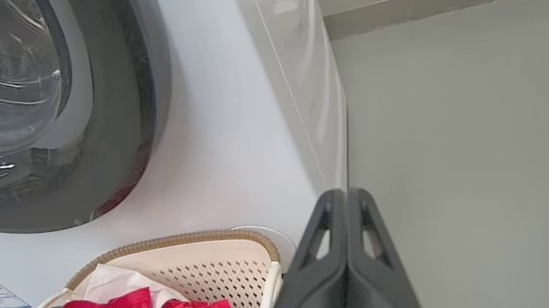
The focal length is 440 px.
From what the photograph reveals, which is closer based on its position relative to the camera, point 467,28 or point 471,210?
point 471,210

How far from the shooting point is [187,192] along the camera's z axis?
0.54 metres

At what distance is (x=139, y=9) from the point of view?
361 millimetres

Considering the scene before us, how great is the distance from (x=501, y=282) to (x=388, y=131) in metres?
0.39

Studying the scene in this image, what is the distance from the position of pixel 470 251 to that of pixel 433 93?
1.372ft

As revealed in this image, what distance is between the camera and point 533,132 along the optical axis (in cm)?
69.9

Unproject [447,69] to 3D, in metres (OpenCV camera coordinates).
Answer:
(0.384, -0.190, 0.940)

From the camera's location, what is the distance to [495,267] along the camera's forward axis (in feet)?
1.77

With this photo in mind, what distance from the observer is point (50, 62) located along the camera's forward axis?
1.590 ft

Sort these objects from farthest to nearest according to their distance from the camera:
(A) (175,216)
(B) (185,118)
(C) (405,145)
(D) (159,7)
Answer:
(C) (405,145) > (A) (175,216) > (B) (185,118) > (D) (159,7)

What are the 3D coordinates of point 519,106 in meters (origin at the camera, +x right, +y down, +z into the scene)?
(0.452, -0.089, 0.763)

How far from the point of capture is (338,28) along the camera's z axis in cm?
121.7

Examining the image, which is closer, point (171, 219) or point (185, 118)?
point (185, 118)

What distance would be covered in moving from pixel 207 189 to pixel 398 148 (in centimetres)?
40.6

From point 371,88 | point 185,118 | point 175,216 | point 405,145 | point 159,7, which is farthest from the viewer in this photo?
point 371,88

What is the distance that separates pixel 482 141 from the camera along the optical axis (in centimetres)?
72.7

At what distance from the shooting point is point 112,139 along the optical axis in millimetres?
439

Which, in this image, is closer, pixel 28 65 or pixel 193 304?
pixel 28 65

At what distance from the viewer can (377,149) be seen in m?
0.81

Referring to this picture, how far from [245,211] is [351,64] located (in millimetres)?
673

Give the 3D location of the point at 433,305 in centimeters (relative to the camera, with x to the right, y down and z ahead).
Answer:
(20.2, 19.5, 53.2)

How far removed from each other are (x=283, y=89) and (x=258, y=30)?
7.2cm

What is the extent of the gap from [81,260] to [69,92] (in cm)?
31.9
